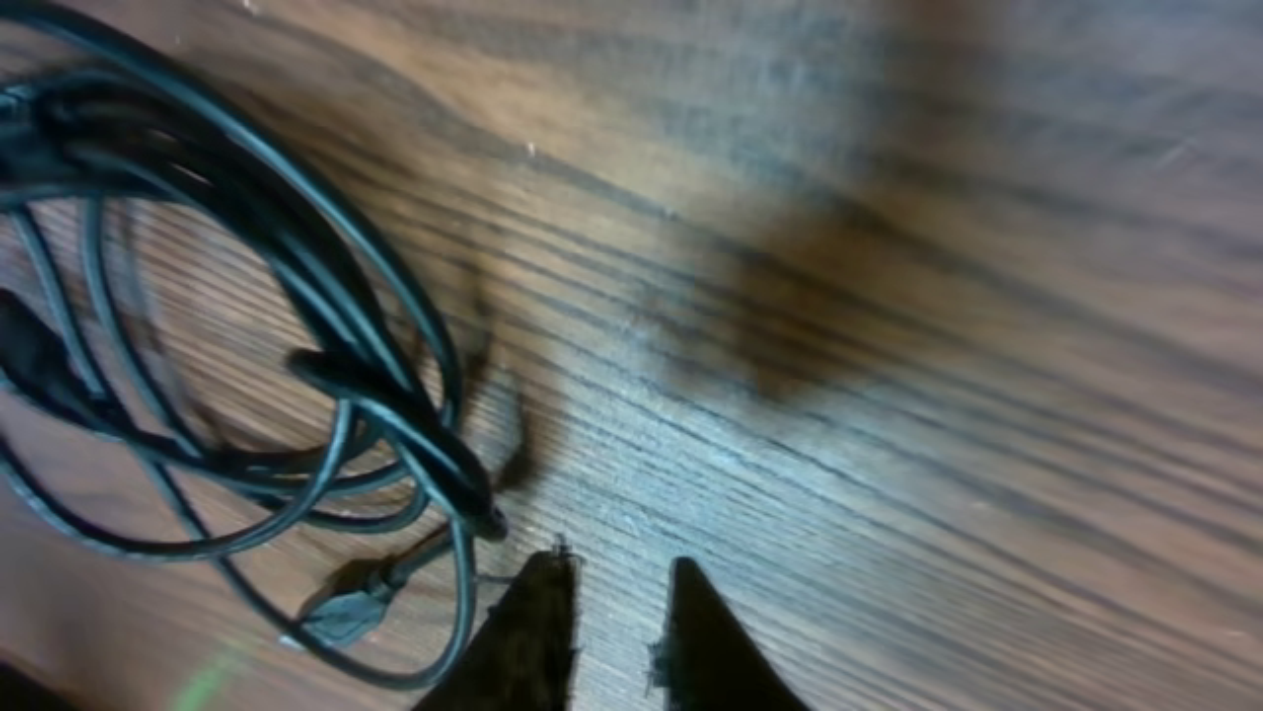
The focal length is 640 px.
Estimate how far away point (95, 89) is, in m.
0.119
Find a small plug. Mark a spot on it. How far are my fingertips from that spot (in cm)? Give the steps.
Where the fingertips would meet: at (624, 587), depth ≈ 9.5 cm
Small plug: at (344, 611), depth ≈ 16.5 cm
Forward = object depth - fingertip depth = 16.5 - 9.5 = 7.0 cm
Right of the fingertips ≈ -7.3 cm
Down from the fingertips ≈ 3.2 cm
Distance = √(forward² + right² + down²) = √(7.0² + (-7.3)² + 3.2²) = 10.6 cm
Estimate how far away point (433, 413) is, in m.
0.112
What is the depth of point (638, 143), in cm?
9.5
